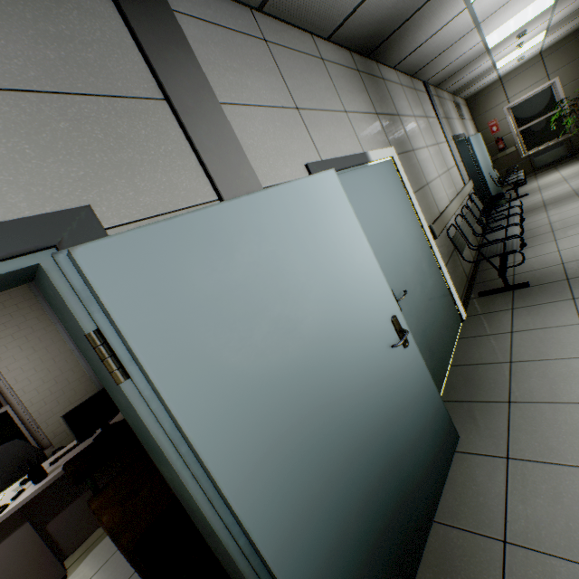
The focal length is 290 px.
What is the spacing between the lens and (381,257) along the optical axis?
7.79 ft

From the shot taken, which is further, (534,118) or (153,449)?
(534,118)

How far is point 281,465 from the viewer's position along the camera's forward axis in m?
1.10

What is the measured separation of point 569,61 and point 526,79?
94cm

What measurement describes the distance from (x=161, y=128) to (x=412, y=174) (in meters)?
3.21

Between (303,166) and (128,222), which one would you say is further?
(303,166)

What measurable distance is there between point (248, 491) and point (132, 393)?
1.70 ft

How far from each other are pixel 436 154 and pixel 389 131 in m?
1.93

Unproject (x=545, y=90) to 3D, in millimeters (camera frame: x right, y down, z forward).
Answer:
(7856, -6110, 8867)

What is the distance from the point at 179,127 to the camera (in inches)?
51.9

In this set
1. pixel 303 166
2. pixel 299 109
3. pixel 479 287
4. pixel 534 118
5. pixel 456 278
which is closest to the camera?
pixel 303 166

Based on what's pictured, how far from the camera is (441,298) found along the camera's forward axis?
3152mm

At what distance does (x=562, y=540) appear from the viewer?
1.33 m

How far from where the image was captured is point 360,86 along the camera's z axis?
3096 millimetres

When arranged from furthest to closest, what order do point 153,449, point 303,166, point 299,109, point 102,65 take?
point 299,109
point 303,166
point 102,65
point 153,449

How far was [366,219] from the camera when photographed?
93.1 inches

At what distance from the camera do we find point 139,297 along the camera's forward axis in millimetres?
910

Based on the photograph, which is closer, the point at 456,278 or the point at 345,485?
the point at 345,485

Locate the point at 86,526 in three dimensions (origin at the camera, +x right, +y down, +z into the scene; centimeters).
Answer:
(-201, 234, 287)

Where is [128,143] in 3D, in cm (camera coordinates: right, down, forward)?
(-63, -57, 113)

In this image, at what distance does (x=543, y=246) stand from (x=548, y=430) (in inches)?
142

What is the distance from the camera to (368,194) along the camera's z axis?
2514 millimetres

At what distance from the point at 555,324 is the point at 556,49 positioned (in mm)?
10552
